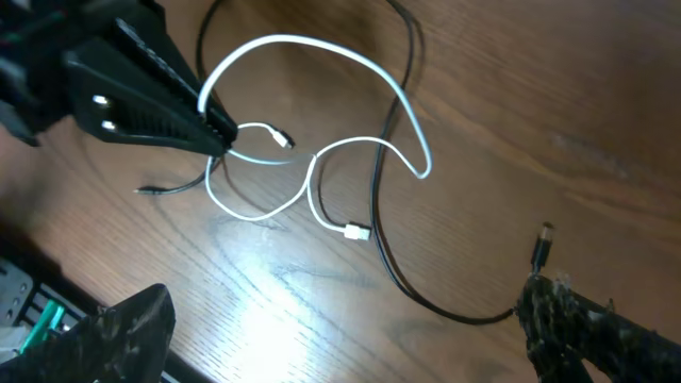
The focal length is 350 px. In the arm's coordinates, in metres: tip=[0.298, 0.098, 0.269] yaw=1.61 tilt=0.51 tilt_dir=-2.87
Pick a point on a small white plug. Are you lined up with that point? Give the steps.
Small white plug: pixel (355, 233)
Spot straight below the gripper: (370, 239)
Gap right in the picture ≈ -0.015 m
Gap up in the picture ≈ 0.007 m
Picture right, in the arm's axes = (cos(yaw), sin(yaw)) = (cos(1.61), sin(1.61)) = (-0.039, 0.999)
Picture up, in the arm's axes = (-sin(yaw), cos(yaw)) = (-0.999, -0.039)
Move = gap right × picture right + gap up × picture up = -0.015 × (-0.039, 0.999) + 0.007 × (-0.999, -0.039) = (-0.006, -0.015) m
Goal = tip + move = (0.298, 0.098) + (-0.006, -0.015) = (0.292, 0.083) m
Length of the move = √((-0.006)² + (-0.015)²) = 0.016 m
Lined up (within 0.02 m)? 0.016 < 0.02, so yes
